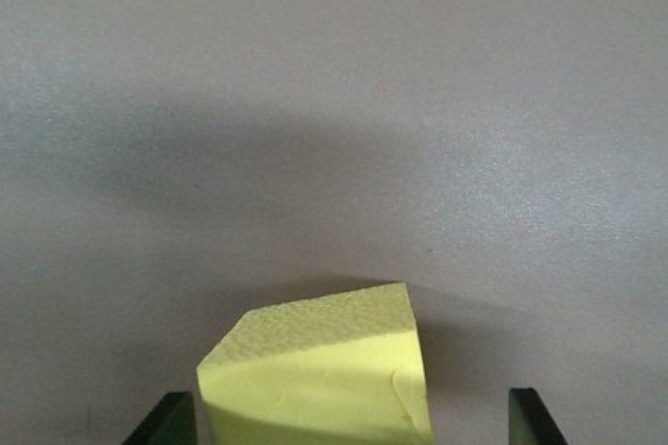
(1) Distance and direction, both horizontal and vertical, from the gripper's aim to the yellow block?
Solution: left: 0.9 cm, up: 1.4 cm
